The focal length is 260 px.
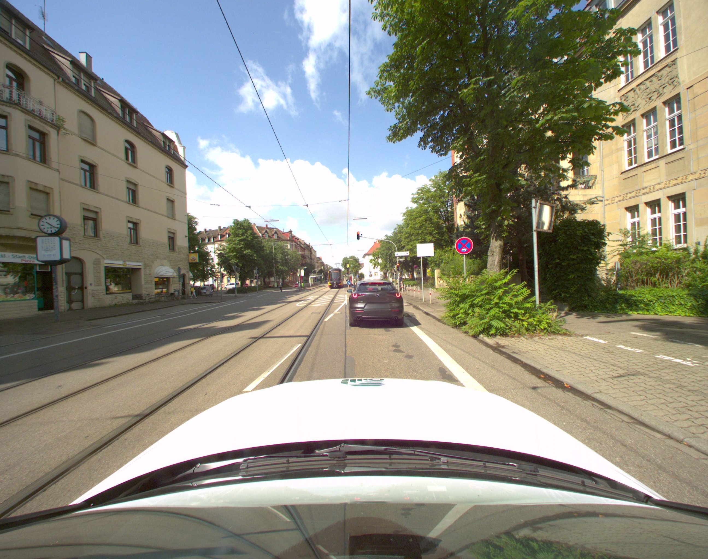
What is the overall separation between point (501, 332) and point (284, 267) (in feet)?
207

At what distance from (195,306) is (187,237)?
1290cm

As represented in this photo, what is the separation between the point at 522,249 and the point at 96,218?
2856 cm

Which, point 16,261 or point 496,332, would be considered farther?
point 16,261

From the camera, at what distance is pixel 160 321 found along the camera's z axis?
12.7m

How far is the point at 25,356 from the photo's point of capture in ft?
21.9

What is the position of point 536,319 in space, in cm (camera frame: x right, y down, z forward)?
(455, 106, 681)

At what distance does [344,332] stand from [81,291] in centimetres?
2162

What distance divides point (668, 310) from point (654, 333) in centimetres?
387

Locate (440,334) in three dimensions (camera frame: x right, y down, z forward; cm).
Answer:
(227, 155, 738)

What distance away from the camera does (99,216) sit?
19770mm

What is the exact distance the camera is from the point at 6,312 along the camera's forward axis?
14.0 m

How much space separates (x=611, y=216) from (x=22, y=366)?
22367 millimetres

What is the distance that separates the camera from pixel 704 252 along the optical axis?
995 cm

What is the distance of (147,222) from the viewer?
24700 mm

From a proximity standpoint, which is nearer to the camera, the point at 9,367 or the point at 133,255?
the point at 9,367

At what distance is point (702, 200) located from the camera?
10.2 meters

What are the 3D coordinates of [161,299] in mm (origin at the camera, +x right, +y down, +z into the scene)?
(-19306, 2040, 25890)

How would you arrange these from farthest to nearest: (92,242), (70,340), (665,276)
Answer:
(92,242) → (665,276) → (70,340)

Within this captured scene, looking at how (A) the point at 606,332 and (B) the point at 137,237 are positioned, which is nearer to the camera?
(A) the point at 606,332

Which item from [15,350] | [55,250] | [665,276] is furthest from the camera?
[55,250]

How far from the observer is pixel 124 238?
2194 cm

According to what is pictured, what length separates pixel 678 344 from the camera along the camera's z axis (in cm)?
493
